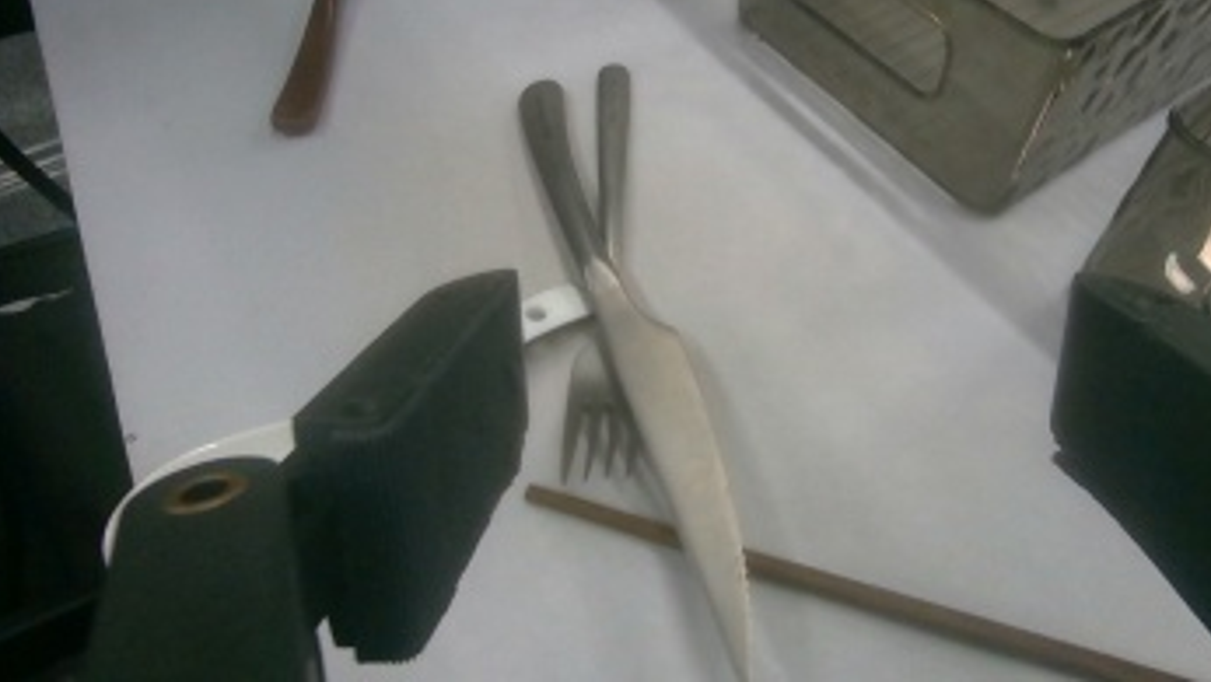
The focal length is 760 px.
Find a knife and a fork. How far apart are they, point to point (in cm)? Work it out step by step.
Knife: at (652, 368), depth ≈ 21.7 cm
Fork: at (600, 424), depth ≈ 21.8 cm
Offset in the image plane ≈ 2.2 cm
Depth offset = 21.8 - 21.7 = 0.1 cm
Distance = sqrt(offset in the image plane^2 + depth offset^2) = sqrt(2.2^2 + 0.1^2) = 2.2 cm
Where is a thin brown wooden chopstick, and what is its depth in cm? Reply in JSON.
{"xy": [960, 624], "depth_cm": 19.0}
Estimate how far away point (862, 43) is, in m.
0.29
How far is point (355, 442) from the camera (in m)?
0.06
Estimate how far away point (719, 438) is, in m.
0.22
